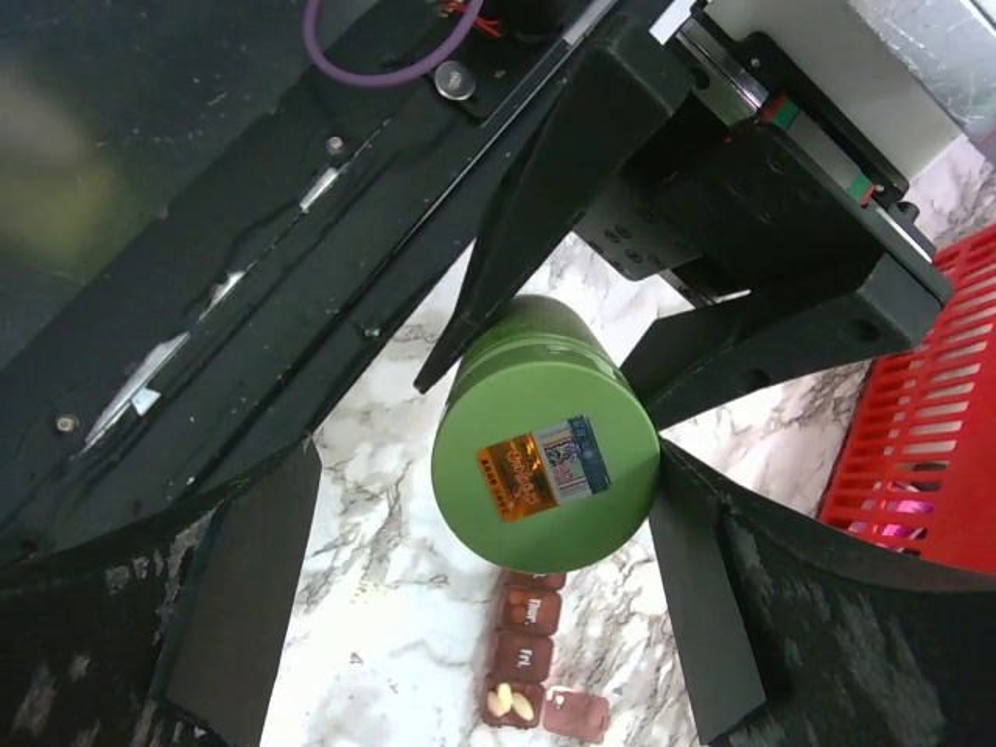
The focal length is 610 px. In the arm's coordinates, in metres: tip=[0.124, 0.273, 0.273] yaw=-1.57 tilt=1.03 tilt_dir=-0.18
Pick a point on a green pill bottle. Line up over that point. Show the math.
Green pill bottle: at (545, 450)
Spot straight below the gripper: (477, 457)
Gap right in the image ≈ 0.008 m
Gap up in the image ≈ 0.001 m
Image right, in the arm's axes = (cos(yaw), sin(yaw)) = (cos(-1.57), sin(-1.57)) = (0.001, -1.000)
Image up, in the arm's axes = (-sin(yaw), cos(yaw)) = (1.000, 0.001)
Move = gap right × image right + gap up × image up = 0.008 × (0.001, -1.000) + 0.001 × (1.000, 0.001) = (0.001, -0.008) m
Goal = tip + move = (0.124, 0.273) + (0.001, -0.008) = (0.125, 0.265) m
Length of the move = √(0.001² + (-0.008)²) = 0.008 m
Lined up before moving (within 0.02 m)? 0.008 < 0.02, so yes
